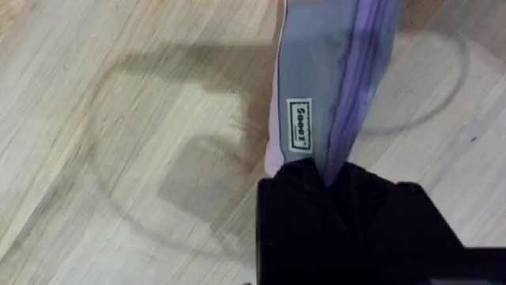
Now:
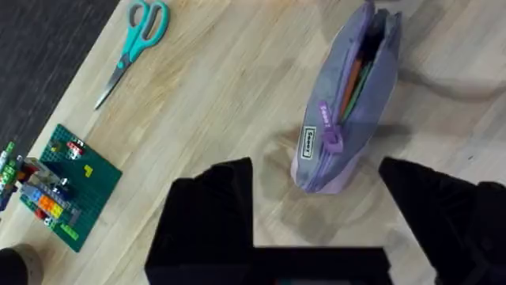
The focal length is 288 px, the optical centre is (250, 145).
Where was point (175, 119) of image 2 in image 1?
[32, 77]
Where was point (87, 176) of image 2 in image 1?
out of view
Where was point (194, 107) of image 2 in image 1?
[70, 53]
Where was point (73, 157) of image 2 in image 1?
out of view
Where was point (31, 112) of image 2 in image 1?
out of view
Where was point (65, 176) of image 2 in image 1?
out of view
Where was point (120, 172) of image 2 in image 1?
out of view
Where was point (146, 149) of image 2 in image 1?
out of view
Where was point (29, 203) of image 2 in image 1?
out of view
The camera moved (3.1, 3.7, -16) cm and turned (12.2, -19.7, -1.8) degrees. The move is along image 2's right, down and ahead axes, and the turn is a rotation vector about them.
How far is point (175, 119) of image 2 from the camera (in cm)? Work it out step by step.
Match in image 1: (32, 77)
Lens distortion: small
Without the rotation = (32, 77) rotated by (-12.2, 19.7, 1.8) degrees = (164, 142)
Disparity in y = 142 - 119 = 23 px
Pixels from centre = 142 - 145 = -3 px
Depth = (focal length × move down - pixels from centre × move ahead) / disparity = (288 × 3.7 - (-3) × (-16)) / 23 = (1065.6 - 48) / 23 = 1017.6 / 23 = 44.2 cm
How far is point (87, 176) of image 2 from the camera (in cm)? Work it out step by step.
Match in image 1: out of view, so can't triangulate
Depth by eye ≈ 48.6 cm
